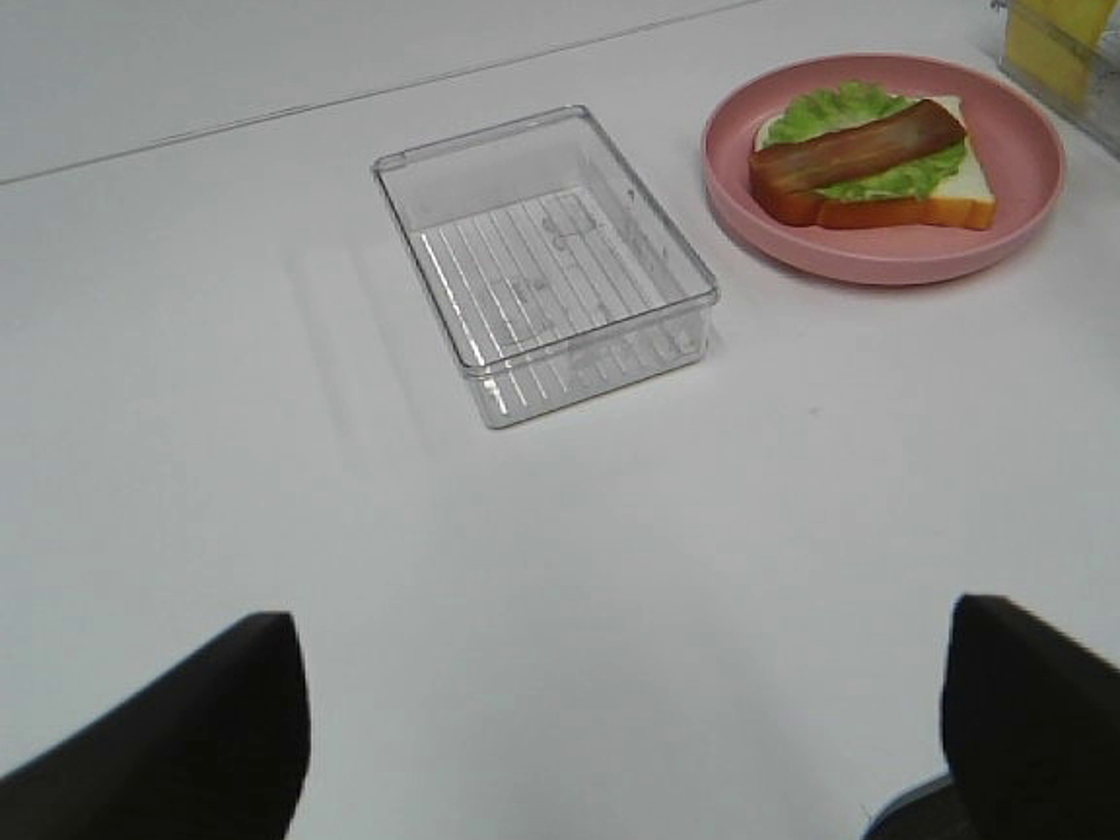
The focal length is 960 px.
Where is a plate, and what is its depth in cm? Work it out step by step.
Pixel: (1017, 144)
Endpoints: (704, 170), (1064, 170)
Span in the image = 1064 - 704 = 360 px
Actual span ≈ 20.4 cm
Distance from the camera = focal length · actual span / span in the image = 960 · 20.4 / 360 = 54.4 cm
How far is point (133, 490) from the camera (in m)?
0.46
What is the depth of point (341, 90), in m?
0.70
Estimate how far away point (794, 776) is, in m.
0.36
